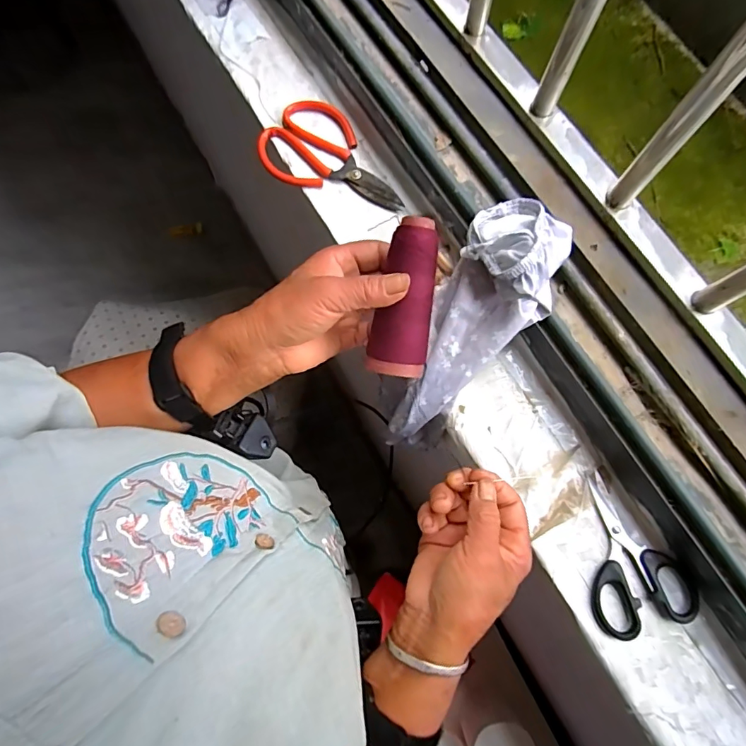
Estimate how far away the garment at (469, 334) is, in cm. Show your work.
Edge pixels: (540, 202), (413, 442)
Physical span ≈ 22.4 cm
Apparent span = √((540 − 413)² + (442 − 202)²) = 272 px
Focal length ≈ 460 px
Distance from the camera = focal length × physical span ÷ apparent span = 460 × 22.4 ÷ 272 = 37.9 cm
